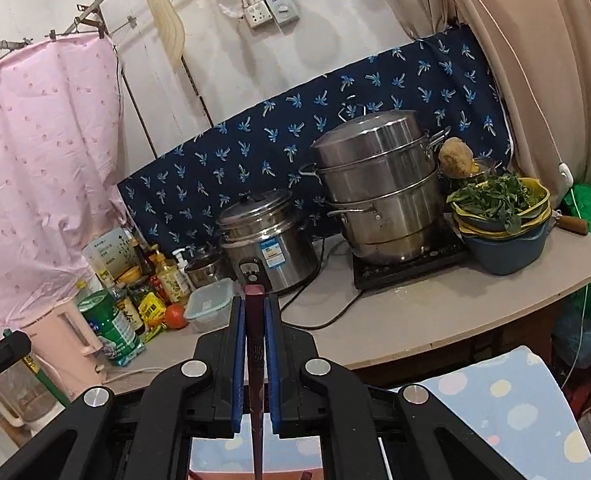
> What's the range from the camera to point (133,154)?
I'd estimate 46.7 in.
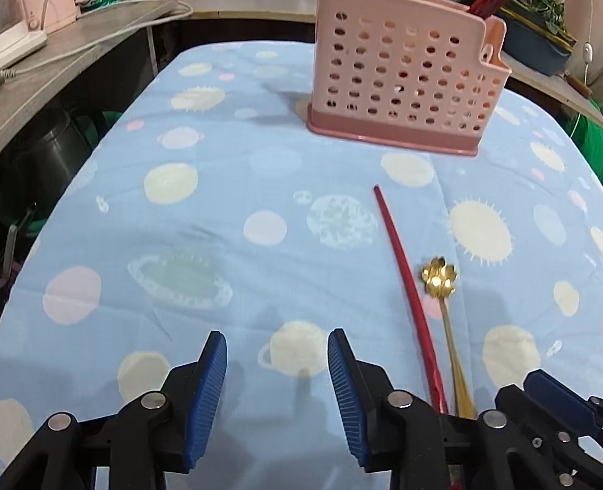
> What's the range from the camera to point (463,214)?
I'd estimate 9.9 in.
